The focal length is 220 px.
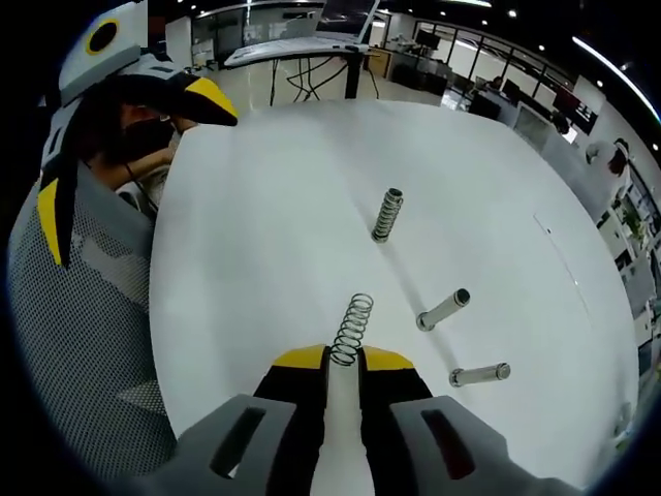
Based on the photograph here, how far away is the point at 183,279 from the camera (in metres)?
0.169

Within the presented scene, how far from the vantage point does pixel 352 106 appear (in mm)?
410

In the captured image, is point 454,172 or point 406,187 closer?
point 406,187

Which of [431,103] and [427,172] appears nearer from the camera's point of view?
[427,172]

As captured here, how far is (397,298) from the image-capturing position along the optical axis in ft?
0.590

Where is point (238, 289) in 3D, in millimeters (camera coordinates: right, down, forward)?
(-86, 32, 171)

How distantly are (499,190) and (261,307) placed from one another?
0.403 metres

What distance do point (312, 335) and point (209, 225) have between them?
0.514 ft

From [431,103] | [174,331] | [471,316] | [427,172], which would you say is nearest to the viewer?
[174,331]

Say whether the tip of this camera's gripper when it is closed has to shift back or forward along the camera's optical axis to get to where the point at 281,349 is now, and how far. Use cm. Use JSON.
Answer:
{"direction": "forward", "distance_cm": 2.3}

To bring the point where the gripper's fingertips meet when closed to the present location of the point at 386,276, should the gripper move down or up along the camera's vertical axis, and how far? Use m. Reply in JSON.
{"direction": "up", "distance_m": 0.040}

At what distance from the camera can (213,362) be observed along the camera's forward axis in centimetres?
13.5

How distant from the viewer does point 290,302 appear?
0.170 m

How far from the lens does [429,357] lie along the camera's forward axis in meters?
0.153

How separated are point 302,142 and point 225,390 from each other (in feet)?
1.070

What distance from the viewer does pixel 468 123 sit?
1.614 ft

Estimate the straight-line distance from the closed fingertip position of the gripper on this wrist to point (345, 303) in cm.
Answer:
5.3

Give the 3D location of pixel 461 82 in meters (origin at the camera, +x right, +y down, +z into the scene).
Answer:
(2.895, -4.047, 3.399)

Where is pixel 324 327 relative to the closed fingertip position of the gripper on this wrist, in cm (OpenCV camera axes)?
(-1.5, -0.4, 3.6)

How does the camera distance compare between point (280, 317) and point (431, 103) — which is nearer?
point (280, 317)

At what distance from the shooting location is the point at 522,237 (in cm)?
24.5

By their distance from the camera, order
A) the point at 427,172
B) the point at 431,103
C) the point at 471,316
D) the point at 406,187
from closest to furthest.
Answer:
the point at 471,316 → the point at 406,187 → the point at 427,172 → the point at 431,103

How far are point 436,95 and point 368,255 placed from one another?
4.954 meters

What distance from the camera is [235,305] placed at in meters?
0.163

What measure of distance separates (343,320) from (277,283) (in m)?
0.063

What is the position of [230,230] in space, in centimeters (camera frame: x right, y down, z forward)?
(-11.0, -2.2, 20.3)

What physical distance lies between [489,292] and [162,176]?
797mm
